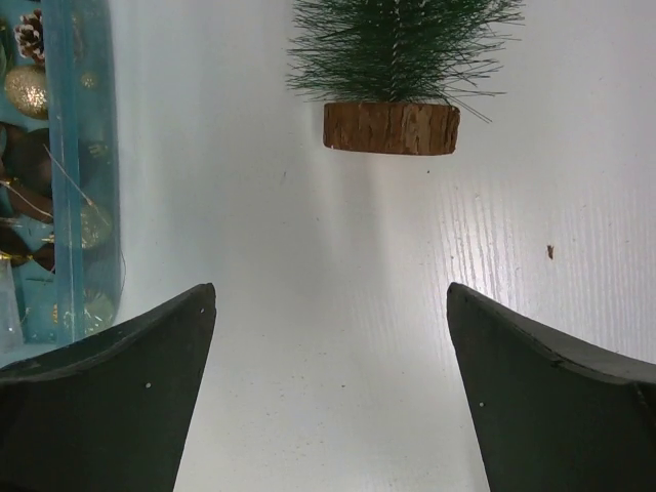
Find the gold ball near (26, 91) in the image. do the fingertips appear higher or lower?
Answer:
lower
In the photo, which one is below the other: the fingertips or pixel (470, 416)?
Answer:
pixel (470, 416)
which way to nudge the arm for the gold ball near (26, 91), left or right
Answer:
left
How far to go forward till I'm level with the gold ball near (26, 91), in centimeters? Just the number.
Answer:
18.7
